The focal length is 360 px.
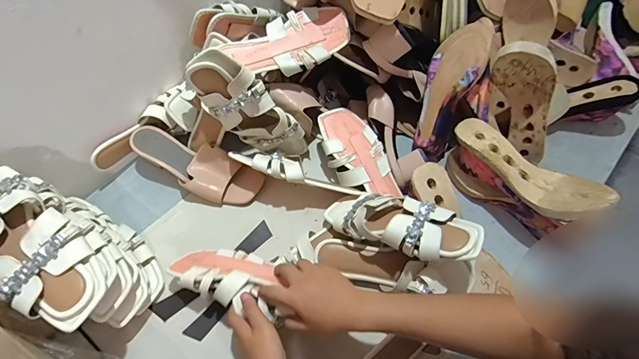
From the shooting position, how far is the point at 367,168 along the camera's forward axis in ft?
1.99

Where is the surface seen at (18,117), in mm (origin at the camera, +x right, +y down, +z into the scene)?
(-411, -85, 485)

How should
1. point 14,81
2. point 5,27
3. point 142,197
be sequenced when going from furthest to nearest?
1. point 142,197
2. point 14,81
3. point 5,27

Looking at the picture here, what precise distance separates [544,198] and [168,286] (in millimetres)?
597

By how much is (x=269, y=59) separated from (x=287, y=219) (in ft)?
0.88

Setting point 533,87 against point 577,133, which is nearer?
point 533,87

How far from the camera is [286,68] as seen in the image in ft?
1.86

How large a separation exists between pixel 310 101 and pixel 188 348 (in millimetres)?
441

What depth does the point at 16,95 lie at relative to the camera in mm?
469

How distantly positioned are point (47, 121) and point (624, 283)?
1947 mm

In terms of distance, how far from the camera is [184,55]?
2.023ft

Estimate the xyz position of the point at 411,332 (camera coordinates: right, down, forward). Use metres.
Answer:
(0.103, 0.172, 0.400)

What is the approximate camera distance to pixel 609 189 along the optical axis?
500 millimetres

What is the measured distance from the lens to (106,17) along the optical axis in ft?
1.60

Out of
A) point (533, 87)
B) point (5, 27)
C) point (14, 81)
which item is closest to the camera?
point (5, 27)

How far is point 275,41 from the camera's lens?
1.844 ft

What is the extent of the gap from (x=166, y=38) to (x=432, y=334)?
22.73 inches

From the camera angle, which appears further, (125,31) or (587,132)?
(587,132)

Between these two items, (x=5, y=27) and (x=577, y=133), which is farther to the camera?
(x=577, y=133)

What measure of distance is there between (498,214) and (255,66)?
0.48 m

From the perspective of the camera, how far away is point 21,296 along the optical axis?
399 millimetres

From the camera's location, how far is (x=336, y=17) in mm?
587

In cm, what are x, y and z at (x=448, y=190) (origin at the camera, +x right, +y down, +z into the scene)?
(20.4, 1.8, 56.2)
